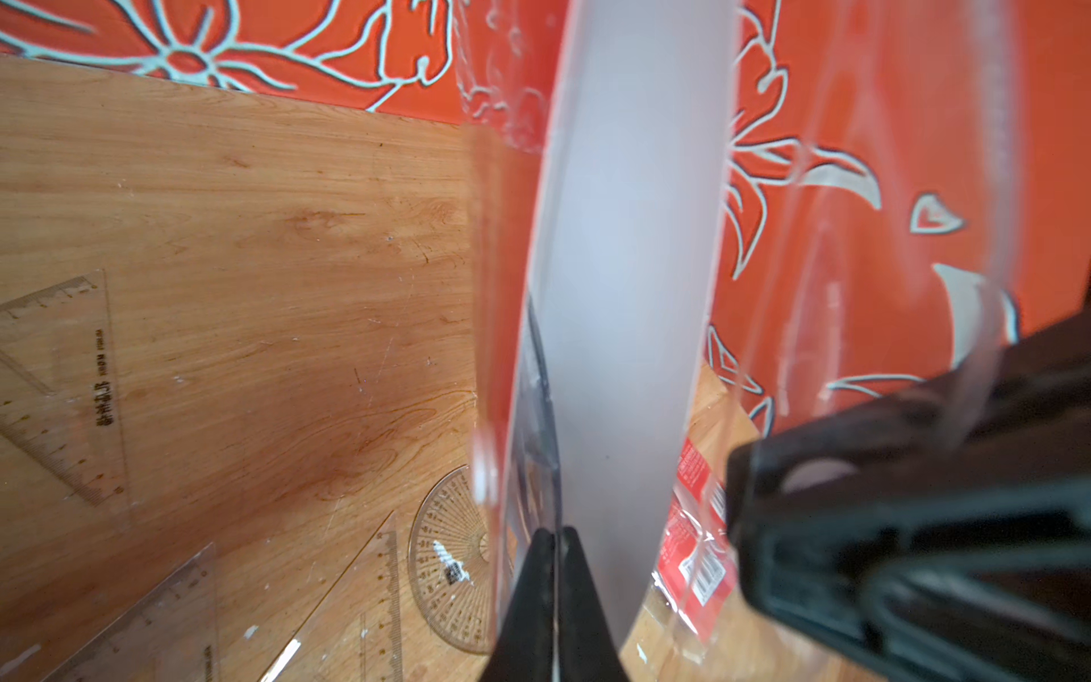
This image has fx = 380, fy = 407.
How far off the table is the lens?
The camera is at 24.9 centimetres.

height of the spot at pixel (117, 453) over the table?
Its height is 0.0 centimetres.

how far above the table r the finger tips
I'd estimate 15.7 centimetres.

